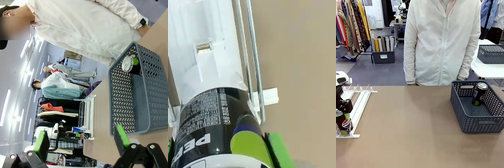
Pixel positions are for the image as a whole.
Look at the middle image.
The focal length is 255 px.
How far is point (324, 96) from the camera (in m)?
0.27
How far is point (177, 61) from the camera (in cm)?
23.1
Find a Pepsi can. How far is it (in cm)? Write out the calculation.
Pixel: (216, 121)
Endpoints: (170, 160), (277, 160)
Apparent size = 277 - 170 = 107 px
Physical size: about 5.4 cm
Depth = focal length * physical size / apparent size = 255 * 5.4 / 107 = 12.9 cm
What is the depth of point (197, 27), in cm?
22.2
